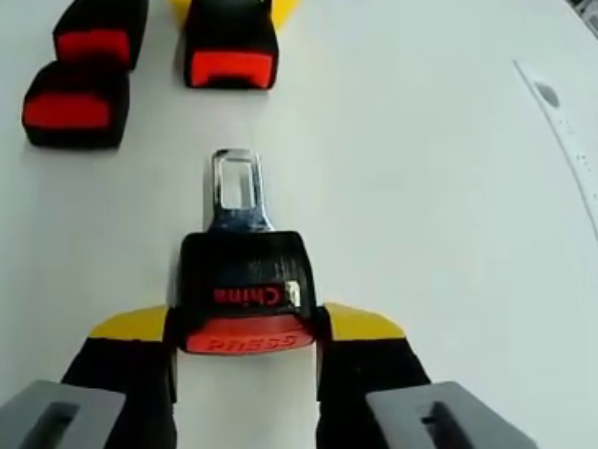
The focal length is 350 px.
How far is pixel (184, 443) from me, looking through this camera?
11.2 centimeters
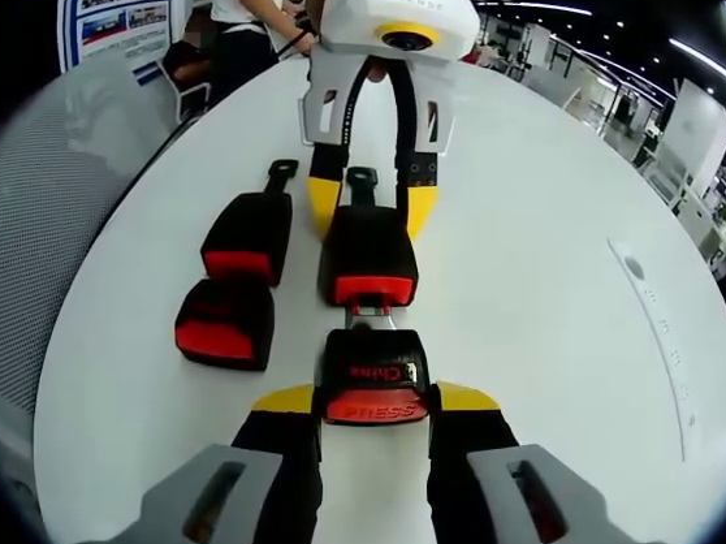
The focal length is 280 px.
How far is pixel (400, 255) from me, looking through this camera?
15.5 centimeters
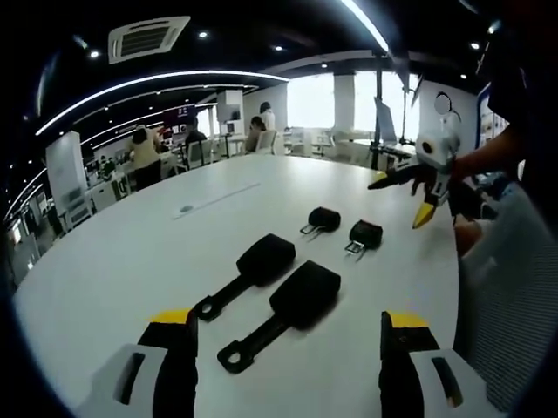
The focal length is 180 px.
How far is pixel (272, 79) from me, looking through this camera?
419.6 centimeters
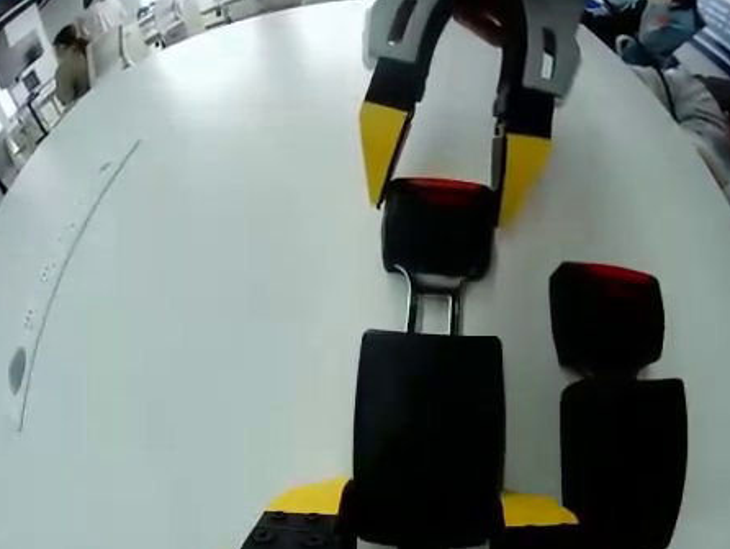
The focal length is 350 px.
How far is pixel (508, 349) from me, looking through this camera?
13.4 centimeters
